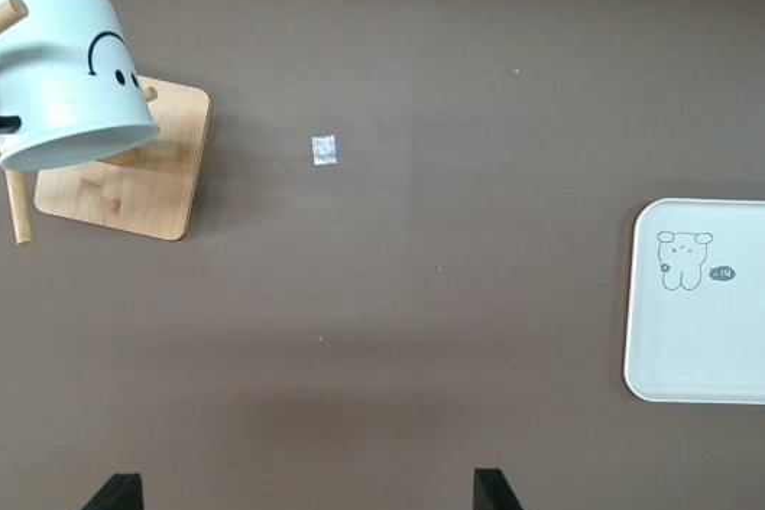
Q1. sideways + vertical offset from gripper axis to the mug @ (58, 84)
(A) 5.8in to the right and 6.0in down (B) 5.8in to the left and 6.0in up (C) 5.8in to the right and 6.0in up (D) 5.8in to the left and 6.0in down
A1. (B) 5.8in to the left and 6.0in up

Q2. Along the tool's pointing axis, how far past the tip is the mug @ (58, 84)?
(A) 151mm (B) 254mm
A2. (A) 151mm

